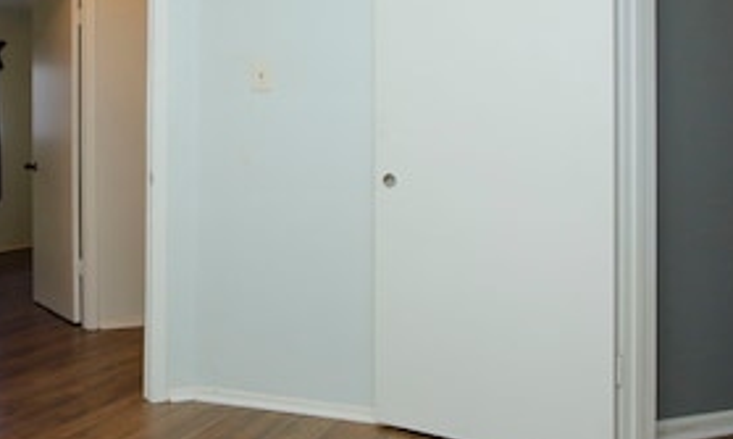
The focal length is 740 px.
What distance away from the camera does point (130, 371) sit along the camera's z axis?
10.9ft

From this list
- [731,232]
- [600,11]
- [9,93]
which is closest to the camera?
[600,11]

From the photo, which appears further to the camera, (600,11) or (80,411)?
(80,411)

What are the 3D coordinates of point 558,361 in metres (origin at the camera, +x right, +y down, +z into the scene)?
(0.58, 0.42, 2.43)

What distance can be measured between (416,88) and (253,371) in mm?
1271

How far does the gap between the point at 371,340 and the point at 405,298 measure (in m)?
0.23

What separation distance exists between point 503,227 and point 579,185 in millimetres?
280

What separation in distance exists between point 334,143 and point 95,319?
2.02 m

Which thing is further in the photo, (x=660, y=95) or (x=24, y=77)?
(x=24, y=77)

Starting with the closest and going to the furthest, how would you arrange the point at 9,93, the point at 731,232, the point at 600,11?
the point at 600,11, the point at 731,232, the point at 9,93

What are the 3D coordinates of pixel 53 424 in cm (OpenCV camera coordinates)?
(-114, 73, 271)

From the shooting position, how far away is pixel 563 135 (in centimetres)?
232

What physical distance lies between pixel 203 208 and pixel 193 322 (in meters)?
0.45

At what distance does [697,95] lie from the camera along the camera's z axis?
2618mm

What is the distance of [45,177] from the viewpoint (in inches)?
175

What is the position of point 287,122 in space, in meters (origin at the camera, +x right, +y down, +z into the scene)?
(-0.31, -0.38, 2.79)

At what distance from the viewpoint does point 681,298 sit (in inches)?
106

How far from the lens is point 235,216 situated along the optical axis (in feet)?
9.49

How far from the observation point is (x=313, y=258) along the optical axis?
9.28 ft

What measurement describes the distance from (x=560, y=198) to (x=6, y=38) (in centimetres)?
574

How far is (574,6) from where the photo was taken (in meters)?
2.25

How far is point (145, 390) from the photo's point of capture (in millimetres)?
2979

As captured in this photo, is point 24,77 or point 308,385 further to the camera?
point 24,77
